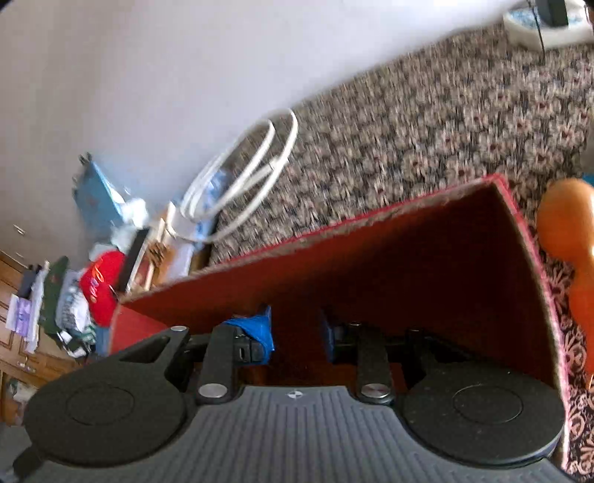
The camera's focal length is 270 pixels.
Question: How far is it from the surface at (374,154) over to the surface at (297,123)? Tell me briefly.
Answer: Roughly 16.6 cm.

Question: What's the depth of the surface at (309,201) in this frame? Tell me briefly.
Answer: It's roughly 32.7 cm from the lens.

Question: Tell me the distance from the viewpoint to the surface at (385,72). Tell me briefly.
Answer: Depth: 37.6 cm.

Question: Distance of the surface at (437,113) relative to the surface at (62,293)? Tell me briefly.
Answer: Best guess: 84.0 cm.

